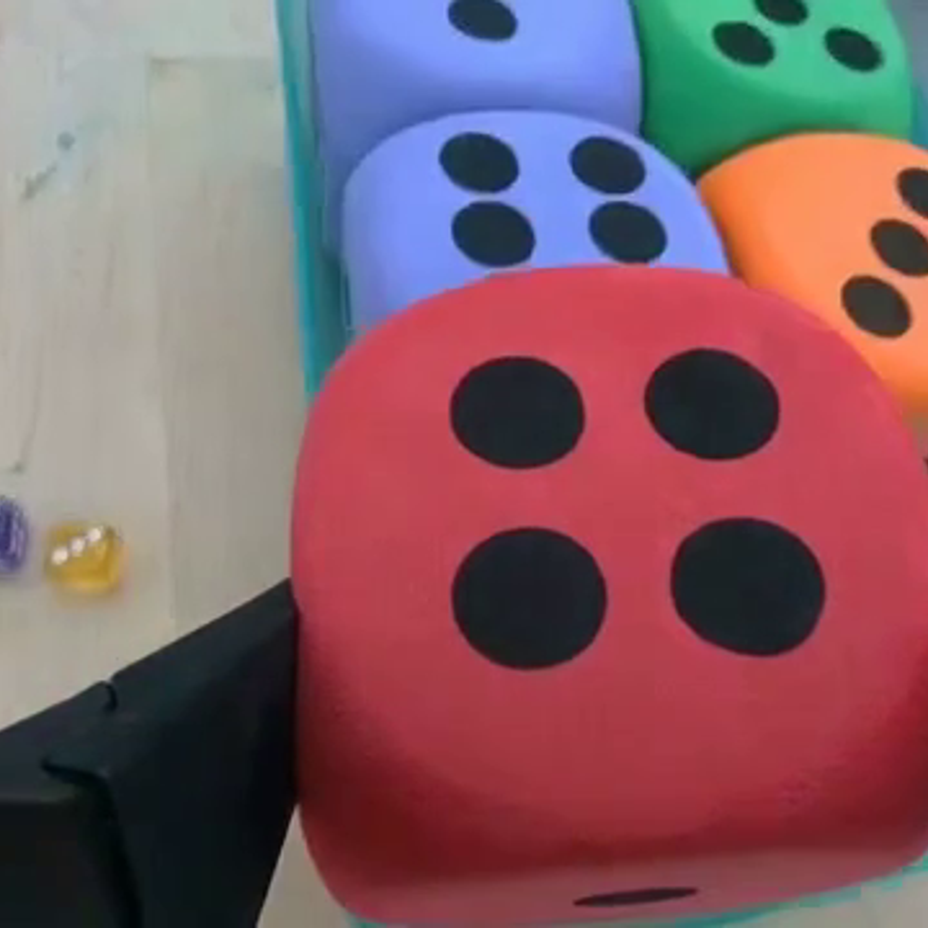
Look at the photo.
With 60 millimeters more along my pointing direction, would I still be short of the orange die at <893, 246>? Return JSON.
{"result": true}
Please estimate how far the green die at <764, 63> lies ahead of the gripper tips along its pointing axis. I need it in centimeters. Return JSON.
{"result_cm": 13.2}
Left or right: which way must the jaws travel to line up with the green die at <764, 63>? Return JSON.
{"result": "right"}
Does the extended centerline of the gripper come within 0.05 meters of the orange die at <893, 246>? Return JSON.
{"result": false}
